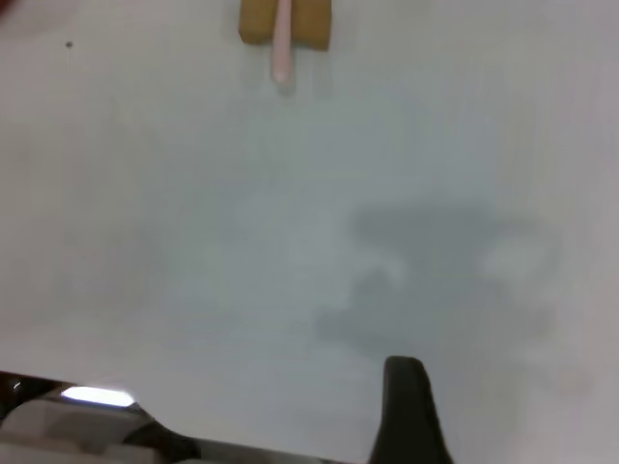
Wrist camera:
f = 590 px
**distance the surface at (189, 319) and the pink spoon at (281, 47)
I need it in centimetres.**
20.4 cm

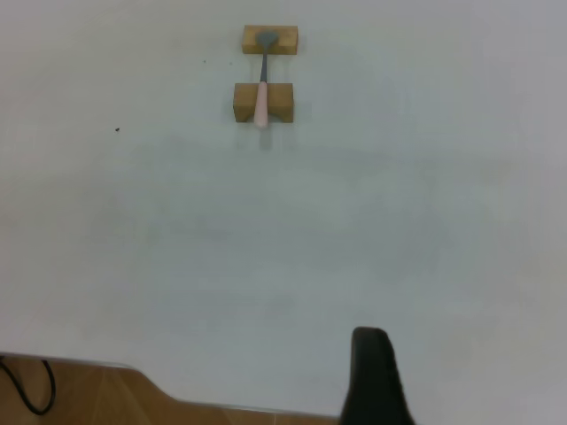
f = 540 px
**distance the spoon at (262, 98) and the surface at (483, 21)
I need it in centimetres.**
29.2 cm

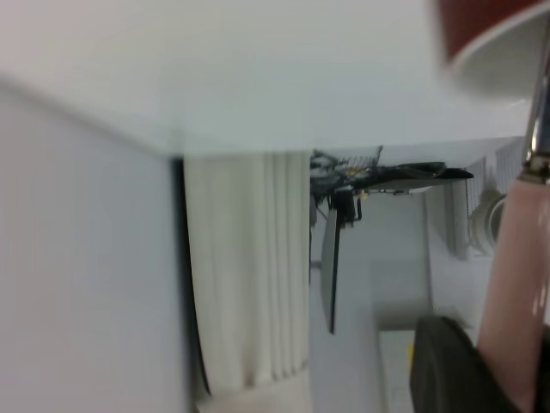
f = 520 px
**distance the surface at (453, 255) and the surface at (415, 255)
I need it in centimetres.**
16.5 cm

